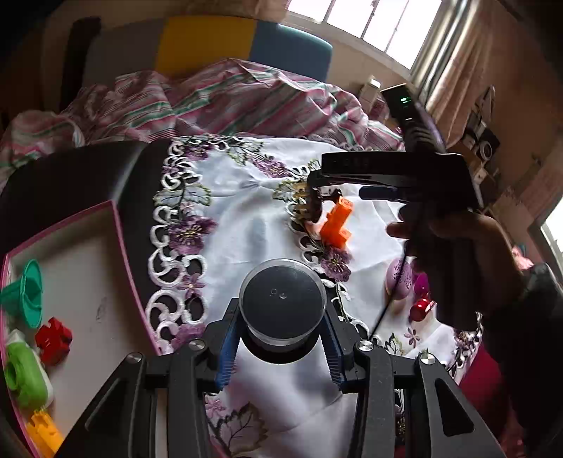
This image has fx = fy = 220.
3D distance between the white embroidered tablecloth at pixel (253, 225) and the pink-rimmed tray at pixel (119, 246) (mm):
160
extra camera distance the spot at (380, 138) compared to the ornament at pixel (312, 208) (mm):
284
camera-nearest of the spot at (287, 118) and the pink-rimmed tray at pixel (119, 246):
pink-rimmed tray at pixel (119, 246)
the white embroidered tablecloth at pixel (253, 225)-the spot at (363, 353) closer to camera:
spot at (363, 353)
3D distance between the ornament at pixel (312, 208) and the spot at (380, 138) (mm):
485
camera depth of the spot at (270, 139) (mm):
426
depth at the spot at (411, 114) (mm):
128
